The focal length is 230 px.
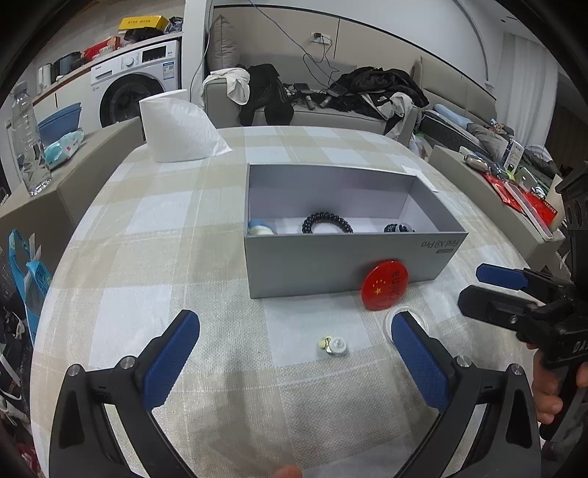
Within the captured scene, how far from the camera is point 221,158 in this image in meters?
0.34

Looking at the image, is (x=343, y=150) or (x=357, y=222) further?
(x=343, y=150)

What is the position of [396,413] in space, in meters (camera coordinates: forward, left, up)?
(0.110, -0.069, -0.108)

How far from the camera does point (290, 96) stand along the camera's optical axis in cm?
112.2

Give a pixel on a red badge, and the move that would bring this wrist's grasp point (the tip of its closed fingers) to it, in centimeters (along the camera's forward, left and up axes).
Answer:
[384, 285], offset (2.7, -6.8, 0.9)

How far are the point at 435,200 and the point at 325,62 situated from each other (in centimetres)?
178.5

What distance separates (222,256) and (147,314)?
0.273ft

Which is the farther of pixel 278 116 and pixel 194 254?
pixel 278 116

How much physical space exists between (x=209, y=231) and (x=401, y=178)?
0.21 metres

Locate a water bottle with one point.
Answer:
(28, 147)

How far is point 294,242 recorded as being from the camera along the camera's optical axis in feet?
0.43

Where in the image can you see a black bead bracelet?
(327, 223)

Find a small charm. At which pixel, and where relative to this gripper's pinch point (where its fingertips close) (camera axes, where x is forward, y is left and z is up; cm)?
(333, 346), offset (0.6, -2.6, -2.7)

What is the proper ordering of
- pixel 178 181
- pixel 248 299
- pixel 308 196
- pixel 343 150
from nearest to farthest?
pixel 248 299 < pixel 308 196 < pixel 178 181 < pixel 343 150

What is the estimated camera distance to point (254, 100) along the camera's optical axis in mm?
997

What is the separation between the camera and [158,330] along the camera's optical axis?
0.14 meters

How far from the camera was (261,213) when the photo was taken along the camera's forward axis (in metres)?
0.22

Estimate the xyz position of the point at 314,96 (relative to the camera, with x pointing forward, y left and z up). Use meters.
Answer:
(1.114, -0.123, 0.915)

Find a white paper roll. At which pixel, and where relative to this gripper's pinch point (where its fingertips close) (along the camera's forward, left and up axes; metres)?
[180, 129], offset (0.163, 0.182, 0.231)

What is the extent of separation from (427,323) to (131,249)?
0.28m

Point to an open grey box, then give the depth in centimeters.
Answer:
(342, 265), 15.2 centimeters

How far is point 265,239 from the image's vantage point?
0.12 metres

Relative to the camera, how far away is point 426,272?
181 millimetres
